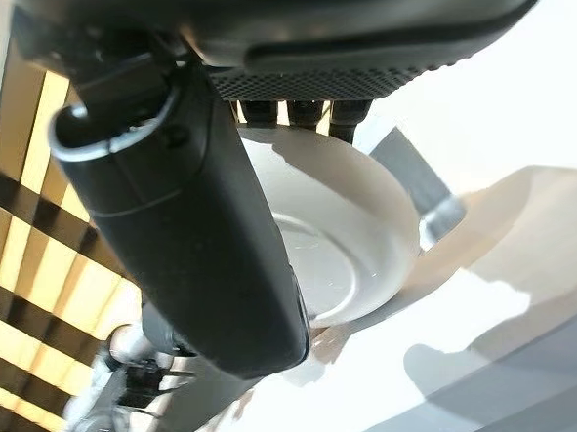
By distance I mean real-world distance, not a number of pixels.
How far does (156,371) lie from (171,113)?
39.9cm

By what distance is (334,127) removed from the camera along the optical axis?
0.464ft

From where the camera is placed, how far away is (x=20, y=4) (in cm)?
3.9

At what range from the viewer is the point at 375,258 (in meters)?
0.16

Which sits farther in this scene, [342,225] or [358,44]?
[342,225]

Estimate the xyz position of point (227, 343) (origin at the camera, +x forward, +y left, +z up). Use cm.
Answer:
(7.5, 1.6, -3.3)

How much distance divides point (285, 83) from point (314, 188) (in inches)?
2.78

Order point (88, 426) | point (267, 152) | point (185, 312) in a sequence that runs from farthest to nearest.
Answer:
point (88, 426)
point (267, 152)
point (185, 312)

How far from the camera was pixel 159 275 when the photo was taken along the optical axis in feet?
0.19

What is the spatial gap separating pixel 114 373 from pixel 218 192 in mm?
415

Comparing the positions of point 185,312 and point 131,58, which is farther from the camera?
point 185,312

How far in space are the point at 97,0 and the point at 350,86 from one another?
0.164 feet

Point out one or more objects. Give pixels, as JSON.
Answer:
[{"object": "plate", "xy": [333, 239]}]

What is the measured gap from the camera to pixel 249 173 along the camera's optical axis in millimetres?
64

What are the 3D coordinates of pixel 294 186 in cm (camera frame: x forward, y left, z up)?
(13.2, -0.3, 1.3)

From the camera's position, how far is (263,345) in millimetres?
79

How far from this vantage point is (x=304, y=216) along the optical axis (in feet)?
0.44

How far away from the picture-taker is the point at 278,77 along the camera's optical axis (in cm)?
6.3
